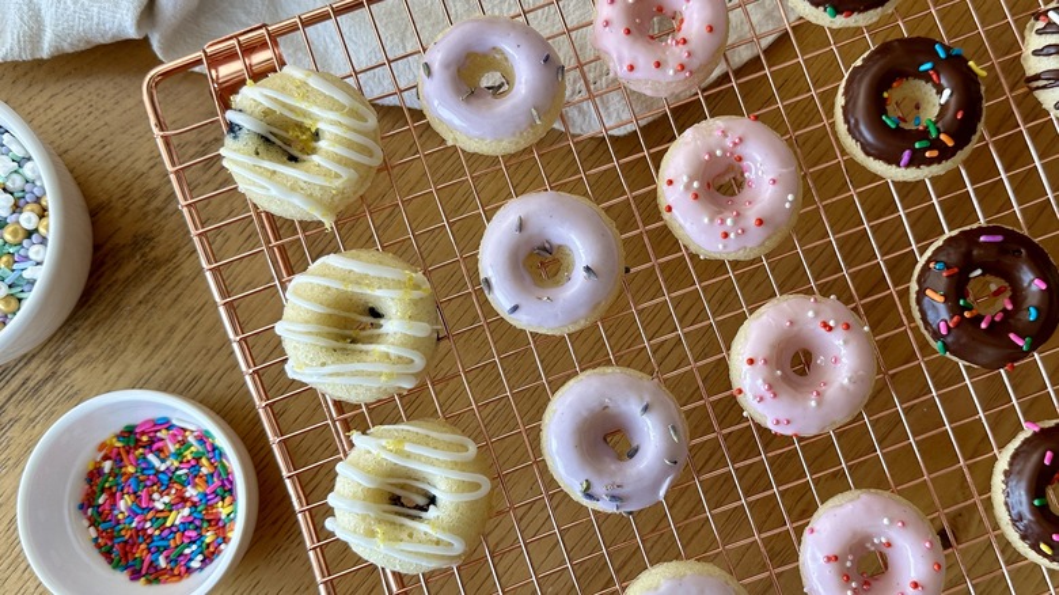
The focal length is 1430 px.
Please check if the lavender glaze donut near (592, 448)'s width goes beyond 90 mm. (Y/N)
N
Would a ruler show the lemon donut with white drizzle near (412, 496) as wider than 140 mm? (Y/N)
N
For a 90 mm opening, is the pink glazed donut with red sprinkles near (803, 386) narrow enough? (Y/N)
Y
